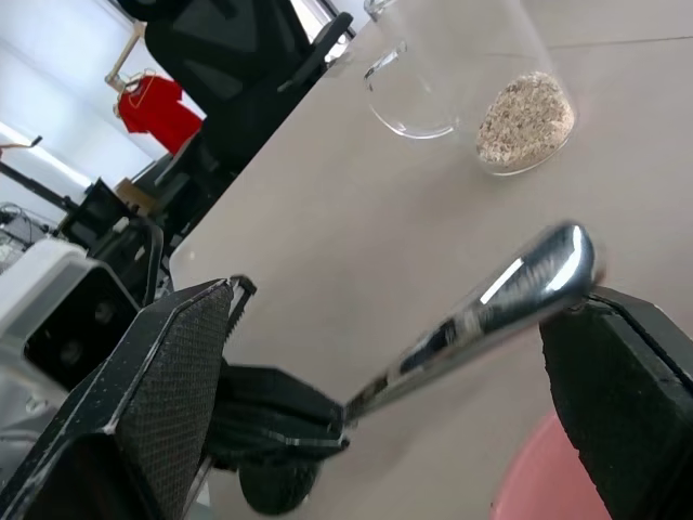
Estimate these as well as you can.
At what distance from the camera does the spot at (x=235, y=402) appear? Round it.
=> The spot at (x=235, y=402) sits about 14 cm away.
Which is the far one, the spot at (x=474, y=126) or the spot at (x=651, y=403)?
=> The spot at (x=474, y=126) is farther.
Now find how far the spot at (x=651, y=403) is from the spot at (x=235, y=402). Round it.
=> Somewhere around 12 cm.
Tell me if the spot at (x=373, y=497) is farther away than the spot at (x=326, y=446). Yes or no?
=> yes
What is the distance between the camera and the spot at (x=456, y=238)? Round it.
=> It's about 26 cm away.
Estimate the camera's range to the spot at (x=569, y=284). Round it.
=> Looks like 8 cm.
Next, the distance between the spot at (x=569, y=284) and the spot at (x=326, y=446). Round it.
=> Straight line: 9 cm.
